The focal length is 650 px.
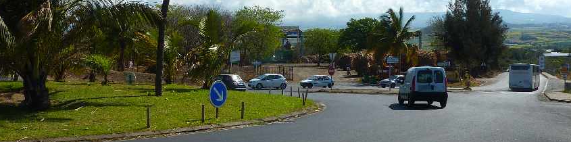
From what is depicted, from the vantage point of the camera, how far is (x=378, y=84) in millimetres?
57955

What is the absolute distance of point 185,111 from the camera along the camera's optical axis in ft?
59.1

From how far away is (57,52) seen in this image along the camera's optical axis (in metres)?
17.1

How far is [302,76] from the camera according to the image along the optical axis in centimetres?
6945

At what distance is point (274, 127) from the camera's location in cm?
1582

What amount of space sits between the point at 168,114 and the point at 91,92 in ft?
15.7

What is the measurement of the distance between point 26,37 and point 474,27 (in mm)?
67982

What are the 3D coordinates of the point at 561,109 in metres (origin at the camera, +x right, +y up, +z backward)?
(10.48, -1.45, -24.80)

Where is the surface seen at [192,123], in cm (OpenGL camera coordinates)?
(-223, -126, -1567)

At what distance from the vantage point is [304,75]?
70.4 m

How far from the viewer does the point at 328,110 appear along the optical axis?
2278 cm

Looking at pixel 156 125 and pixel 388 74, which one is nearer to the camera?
pixel 156 125

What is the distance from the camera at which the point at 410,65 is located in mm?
70328

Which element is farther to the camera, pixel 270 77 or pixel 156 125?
pixel 270 77

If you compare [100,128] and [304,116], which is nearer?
[100,128]

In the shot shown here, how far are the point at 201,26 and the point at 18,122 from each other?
47.0ft

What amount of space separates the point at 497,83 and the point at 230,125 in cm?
5622

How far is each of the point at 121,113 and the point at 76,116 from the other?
4.09 ft

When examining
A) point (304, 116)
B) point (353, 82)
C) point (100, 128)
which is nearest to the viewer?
point (100, 128)

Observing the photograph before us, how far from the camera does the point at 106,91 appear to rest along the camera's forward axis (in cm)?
2150

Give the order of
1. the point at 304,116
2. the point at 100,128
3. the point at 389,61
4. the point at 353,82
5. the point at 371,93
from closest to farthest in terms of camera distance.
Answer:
the point at 100,128 < the point at 304,116 < the point at 371,93 < the point at 389,61 < the point at 353,82

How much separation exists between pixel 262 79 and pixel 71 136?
34.1m

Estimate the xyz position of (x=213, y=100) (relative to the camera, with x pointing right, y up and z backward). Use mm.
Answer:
(-1756, -721, -15936)
